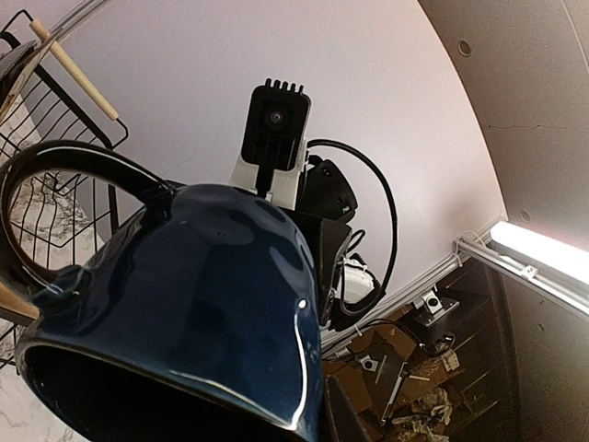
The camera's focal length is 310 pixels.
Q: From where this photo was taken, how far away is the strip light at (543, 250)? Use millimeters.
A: 498 millimeters
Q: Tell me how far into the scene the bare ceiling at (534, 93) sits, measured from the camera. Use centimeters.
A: 140.9 centimeters
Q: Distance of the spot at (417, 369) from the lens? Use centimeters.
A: 266.6 centimeters
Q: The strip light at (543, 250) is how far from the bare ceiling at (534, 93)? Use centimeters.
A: 156.8 centimeters
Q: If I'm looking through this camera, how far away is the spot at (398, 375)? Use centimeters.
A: 71.6 centimeters
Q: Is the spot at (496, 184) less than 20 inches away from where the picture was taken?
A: no
